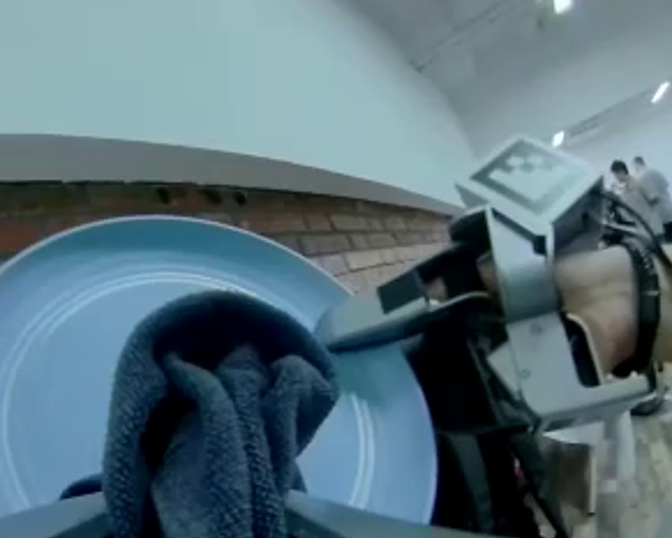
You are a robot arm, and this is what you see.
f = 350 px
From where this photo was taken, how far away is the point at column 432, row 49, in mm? 2987 mm
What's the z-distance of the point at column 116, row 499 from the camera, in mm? 59 mm
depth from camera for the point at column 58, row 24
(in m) 0.317 m
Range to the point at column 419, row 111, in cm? 195.7 cm
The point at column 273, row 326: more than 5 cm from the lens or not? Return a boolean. true
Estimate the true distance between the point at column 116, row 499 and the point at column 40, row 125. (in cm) 37.8 cm
